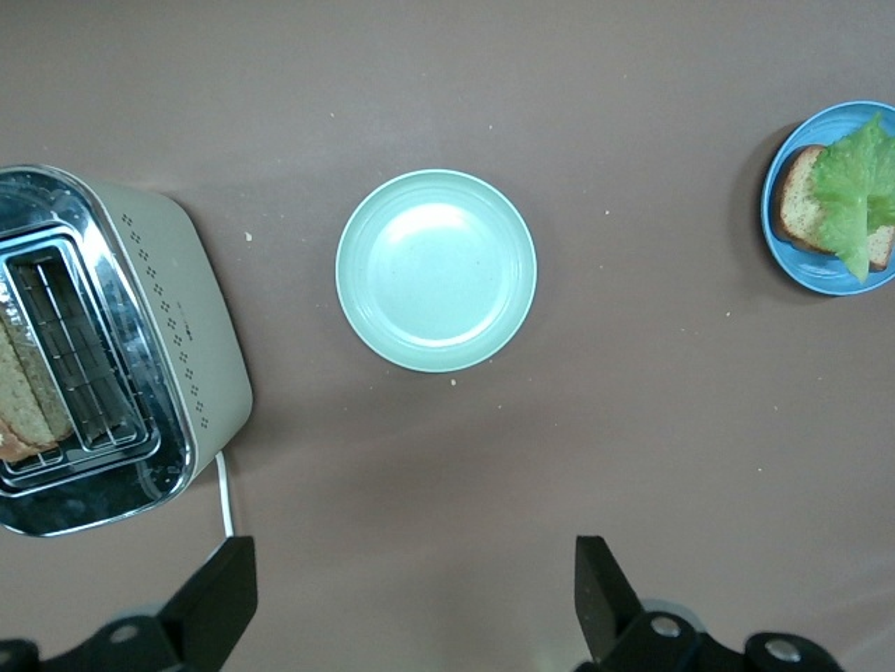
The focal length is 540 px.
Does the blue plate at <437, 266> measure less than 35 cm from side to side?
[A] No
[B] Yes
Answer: B
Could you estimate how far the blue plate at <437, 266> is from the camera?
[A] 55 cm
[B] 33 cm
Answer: A
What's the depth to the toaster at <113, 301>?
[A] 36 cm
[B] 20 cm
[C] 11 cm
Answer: A
